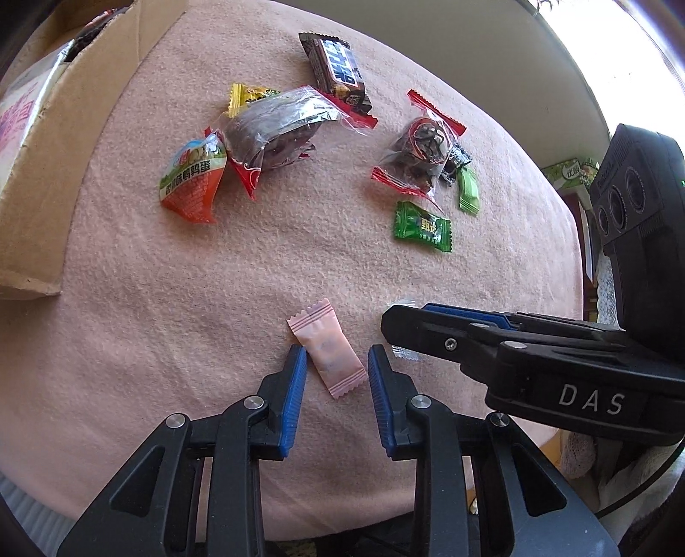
The spot at pixel (300,305) — depth? Approximately 4.9 inches
depth of the orange packet at (193,180) Approximately 3.7 inches
Figure out whether the chocolate bar at (338,69) or the pink cloth at (171,321) is nearer the camera. The pink cloth
Say whether the spot at pixel (402,116) is located less than 5.2 inches from the camera that shot this. No
Is the spot at pixel (368,317) nearer to the camera than the spot at pixel (233,375), or the other way round? The spot at pixel (233,375)
Find the distance between the spot at pixel (204,118) and the camera. Approximately 4.3 inches
Which is farther from the spot the photo was taken from, the spot at pixel (412,63) or the spot at pixel (218,189)? The spot at pixel (412,63)
